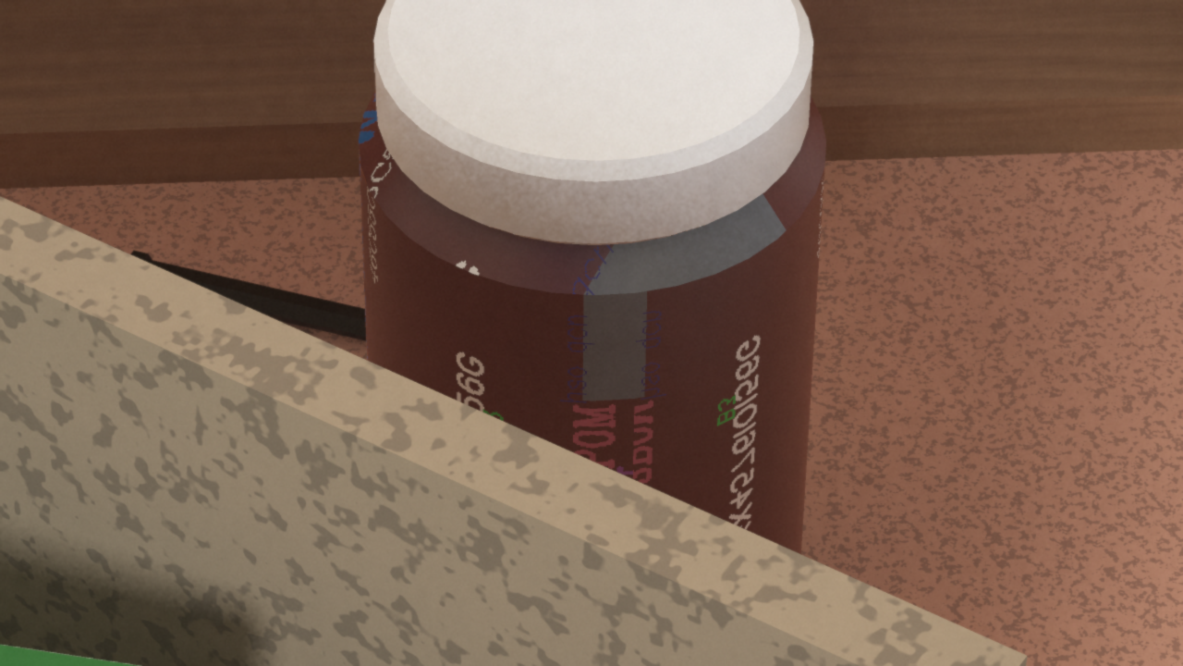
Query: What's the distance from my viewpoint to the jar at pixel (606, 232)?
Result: 55.1 centimetres
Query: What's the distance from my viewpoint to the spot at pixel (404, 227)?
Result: 56.5 centimetres
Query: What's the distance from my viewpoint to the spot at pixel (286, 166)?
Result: 71.8 centimetres
